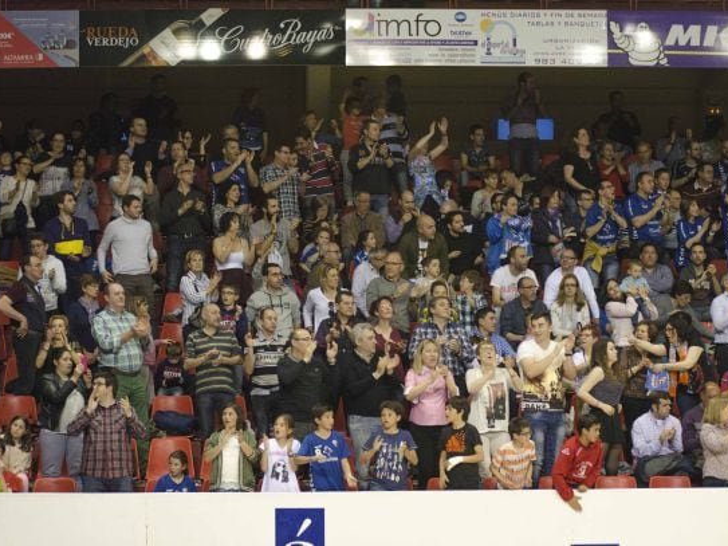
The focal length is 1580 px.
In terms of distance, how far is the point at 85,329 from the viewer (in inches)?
639

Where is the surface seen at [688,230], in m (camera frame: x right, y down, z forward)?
(3.90, -0.52, 18.92)

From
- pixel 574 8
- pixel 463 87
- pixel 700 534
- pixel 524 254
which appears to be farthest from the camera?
pixel 463 87

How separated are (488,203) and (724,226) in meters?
2.90

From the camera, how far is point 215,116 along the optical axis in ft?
79.5

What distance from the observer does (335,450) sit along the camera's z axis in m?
13.7

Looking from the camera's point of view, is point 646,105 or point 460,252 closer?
point 460,252

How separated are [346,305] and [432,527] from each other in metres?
2.93

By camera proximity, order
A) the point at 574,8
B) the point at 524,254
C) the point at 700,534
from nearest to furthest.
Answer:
the point at 700,534
the point at 524,254
the point at 574,8

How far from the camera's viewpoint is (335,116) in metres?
23.2

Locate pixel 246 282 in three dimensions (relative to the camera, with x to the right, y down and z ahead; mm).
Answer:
(-1281, 102, 17151)

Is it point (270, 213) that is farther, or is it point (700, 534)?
point (270, 213)

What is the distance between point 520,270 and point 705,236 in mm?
3216

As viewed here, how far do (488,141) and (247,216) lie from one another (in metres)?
6.33

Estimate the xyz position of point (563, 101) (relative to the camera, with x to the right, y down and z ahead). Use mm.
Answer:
(3130, -2689, 24666)

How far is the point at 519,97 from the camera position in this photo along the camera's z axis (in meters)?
20.7

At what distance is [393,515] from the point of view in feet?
43.8

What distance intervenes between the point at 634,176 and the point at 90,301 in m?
7.68

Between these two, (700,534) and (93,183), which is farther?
(93,183)

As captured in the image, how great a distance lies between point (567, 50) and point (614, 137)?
12.0 feet

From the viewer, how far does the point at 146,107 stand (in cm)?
2082

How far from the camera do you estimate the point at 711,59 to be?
18.9m

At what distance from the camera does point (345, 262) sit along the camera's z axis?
1807 centimetres
